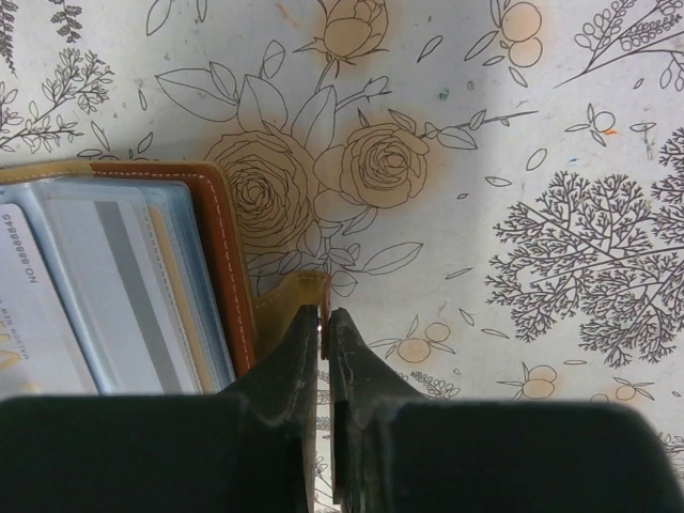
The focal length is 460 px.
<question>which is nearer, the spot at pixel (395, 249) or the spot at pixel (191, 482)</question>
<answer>the spot at pixel (191, 482)</answer>
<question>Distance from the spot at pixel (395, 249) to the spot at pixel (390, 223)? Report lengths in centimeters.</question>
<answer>roughly 0.9 centimeters</answer>
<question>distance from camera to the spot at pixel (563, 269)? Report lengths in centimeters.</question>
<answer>roughly 15.0 centimeters</answer>
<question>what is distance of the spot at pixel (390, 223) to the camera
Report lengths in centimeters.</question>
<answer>roughly 14.9 centimeters</answer>
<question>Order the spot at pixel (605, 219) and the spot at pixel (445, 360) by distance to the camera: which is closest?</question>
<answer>the spot at pixel (605, 219)</answer>
